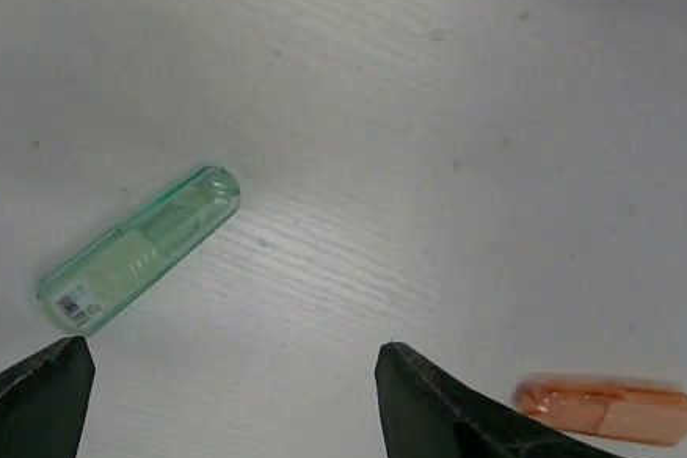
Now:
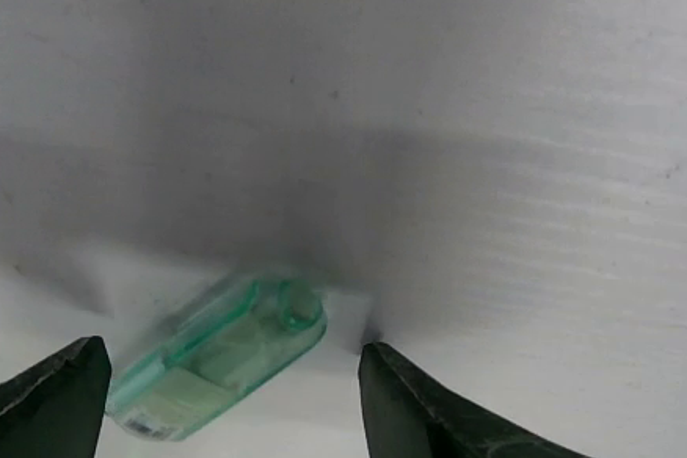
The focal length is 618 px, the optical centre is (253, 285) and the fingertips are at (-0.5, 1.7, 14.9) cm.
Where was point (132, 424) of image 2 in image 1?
[63, 301]
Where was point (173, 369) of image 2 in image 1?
[126, 233]
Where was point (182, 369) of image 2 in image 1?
[135, 230]
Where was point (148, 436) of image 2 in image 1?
[71, 318]
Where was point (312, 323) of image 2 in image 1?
[234, 195]
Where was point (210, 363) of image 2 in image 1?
[159, 223]
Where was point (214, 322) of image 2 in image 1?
[172, 186]
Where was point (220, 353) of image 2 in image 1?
[170, 213]
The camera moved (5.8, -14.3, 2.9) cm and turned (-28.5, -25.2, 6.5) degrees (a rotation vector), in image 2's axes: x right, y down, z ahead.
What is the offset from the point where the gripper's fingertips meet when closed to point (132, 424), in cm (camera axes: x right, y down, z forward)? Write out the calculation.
Same point in image 1: (63, 301)
Lens distortion: small
Corrected for the turn = (63, 301) rotated by (28.5, 25.2, -6.5) degrees = (325, -21)
Shift in y = -21 - 424 = -445 px
Pixels from centre = -21 - 285 = -306 px
Depth = (focal length × move down - pixels from centre × move ahead) / shift = (618 × (-14.3) - (-306) × 2.9) / (-445) = (-8837.4 - (-887.4)) / (-445) = -7950 / (-445) = 17.9 cm
Right of the camera = (x - centre x) × depth / focal length = (132 - 253) × 17.9 / 618 = -3.5 cm
Down from the camera = (y - centre y) × depth / focal length = (424 - 285) × 17.9 / 618 = 4.0 cm
Offset = (right, down, depth) - fingertips = (-3.5, 4.0, 17.9) - (-0.5, 1.7, 14.9) = (-3.0, 2.3, 3.0) cm
If I closed now, would that point be between the fingertips? no
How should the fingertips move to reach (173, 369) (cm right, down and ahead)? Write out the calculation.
Same point in image 1: (126, 233)
Lens distortion: small
Corrected for the turn = (126, 233) rotated by (28.5, 25.2, -6.5) degrees = (383, -126)
Shift in y = -126 - 369 = -495 px
Pixels from centre = -126 - 285 = -411 px
Depth = (focal length × move down - pixels from centre × move ahead) / shift = (618 × (-14.3) - (-411) × 2.9) / (-495) = (-8837.4 - (-1191.9)) / (-495) = -7645.5 / (-495) = 15.4 cm
Right of the camera = (x - centre x) × depth / focal length = (173 - 253) × 15.4 / 618 = -2.0 cm
Down from the camera = (y - centre y) × depth / focal length = (369 - 285) × 15.4 / 618 = 2.1 cm
Offset = (right, down, depth) - fingertips = (-2.0, 2.1, 15.4) - (-0.5, 1.7, 14.9) = (-1.5, 0.4, 0.5) cm
If I closed now, would that point be between the fingertips? yes
